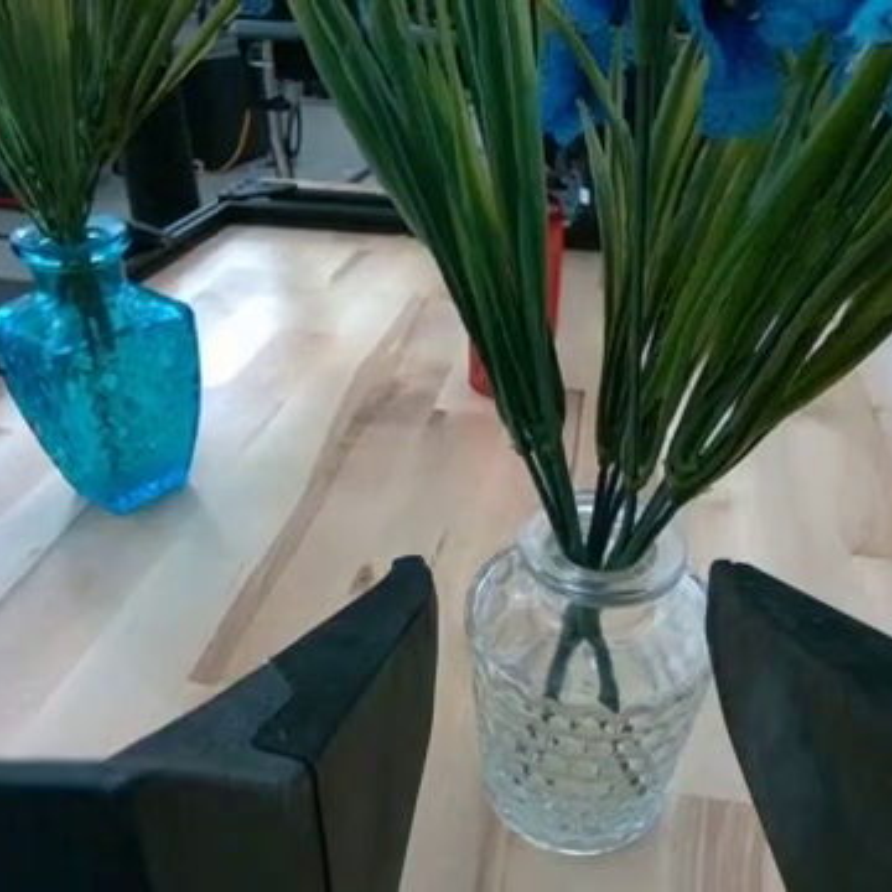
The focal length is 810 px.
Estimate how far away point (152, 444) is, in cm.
36.8
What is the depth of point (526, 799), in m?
0.230
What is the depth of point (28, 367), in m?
0.335
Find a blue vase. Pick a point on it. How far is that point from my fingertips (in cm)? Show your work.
Where the fingertips would meet: pixel (577, 593), depth ~ 11.0 cm
Blue vase: pixel (90, 338), depth ~ 33.3 cm
Ahead = object depth - fingertip depth = 33.3 - 11.0 = 22.3 cm
Right of the fingertips ~ -18.2 cm
Down from the fingertips ~ -6.7 cm
Total distance = sqrt(ahead**2 + right**2 + down**2) = sqrt(22.3**2 + (-18.2)**2 + (-6.7)**2) = 29.6 cm
